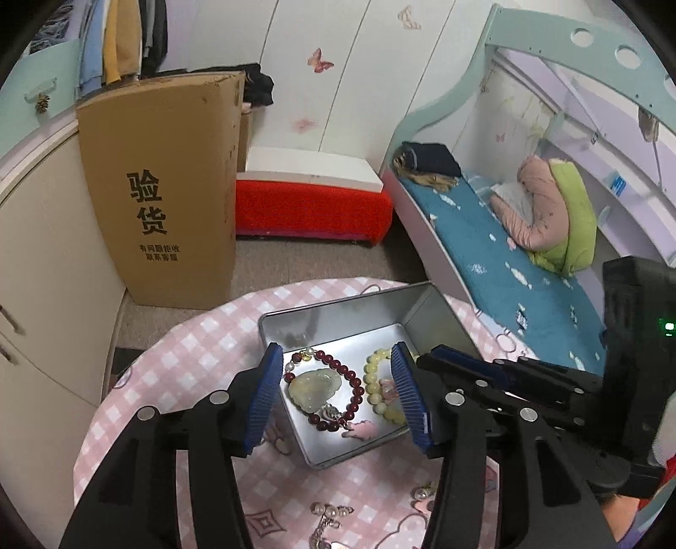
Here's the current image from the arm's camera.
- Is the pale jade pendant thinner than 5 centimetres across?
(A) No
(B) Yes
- (B)
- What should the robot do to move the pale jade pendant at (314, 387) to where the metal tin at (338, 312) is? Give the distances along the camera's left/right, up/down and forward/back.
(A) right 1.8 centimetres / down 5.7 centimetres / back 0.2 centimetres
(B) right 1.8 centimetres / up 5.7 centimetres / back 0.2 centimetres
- (B)
